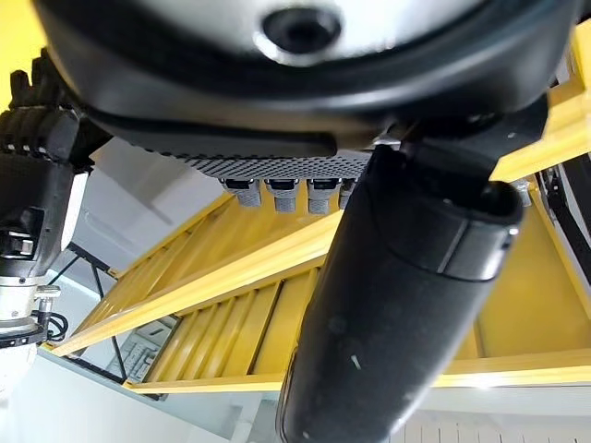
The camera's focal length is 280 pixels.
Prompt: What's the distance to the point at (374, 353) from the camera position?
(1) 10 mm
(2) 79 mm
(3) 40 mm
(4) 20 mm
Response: 2

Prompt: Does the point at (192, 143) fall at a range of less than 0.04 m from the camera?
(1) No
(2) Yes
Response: 1

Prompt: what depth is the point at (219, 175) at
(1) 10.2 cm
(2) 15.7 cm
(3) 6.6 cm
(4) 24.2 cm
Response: 1

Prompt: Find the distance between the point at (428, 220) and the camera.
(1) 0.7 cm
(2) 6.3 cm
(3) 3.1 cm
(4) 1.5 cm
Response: 2

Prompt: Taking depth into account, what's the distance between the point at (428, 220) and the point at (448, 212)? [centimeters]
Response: 0.4 cm

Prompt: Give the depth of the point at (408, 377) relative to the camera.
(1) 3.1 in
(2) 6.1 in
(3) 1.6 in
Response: 1

